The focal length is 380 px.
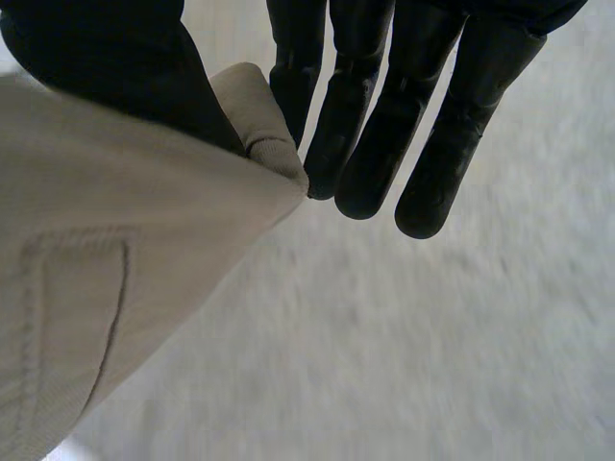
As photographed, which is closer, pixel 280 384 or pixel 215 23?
pixel 280 384

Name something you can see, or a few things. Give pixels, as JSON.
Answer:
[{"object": "shorts", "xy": [106, 278]}]

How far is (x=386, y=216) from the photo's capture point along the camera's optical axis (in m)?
0.629

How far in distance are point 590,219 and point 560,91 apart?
0.234m

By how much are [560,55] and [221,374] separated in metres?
0.808

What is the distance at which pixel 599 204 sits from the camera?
61.4 cm

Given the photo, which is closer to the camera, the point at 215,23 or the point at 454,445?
the point at 454,445

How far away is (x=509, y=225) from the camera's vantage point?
2.012ft

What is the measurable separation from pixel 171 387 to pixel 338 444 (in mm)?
266

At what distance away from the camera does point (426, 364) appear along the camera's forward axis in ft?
1.873

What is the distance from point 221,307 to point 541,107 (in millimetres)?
648

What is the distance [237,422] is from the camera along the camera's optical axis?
0.564 metres

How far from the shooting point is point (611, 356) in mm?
560

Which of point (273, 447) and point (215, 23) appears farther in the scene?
point (215, 23)

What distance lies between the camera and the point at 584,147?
25.08 inches

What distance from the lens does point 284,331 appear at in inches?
23.31

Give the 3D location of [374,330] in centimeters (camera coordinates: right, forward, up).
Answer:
(10.9, 58.6, -16.0)

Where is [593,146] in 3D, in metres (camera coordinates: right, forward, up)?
(0.492, 0.637, 0.138)
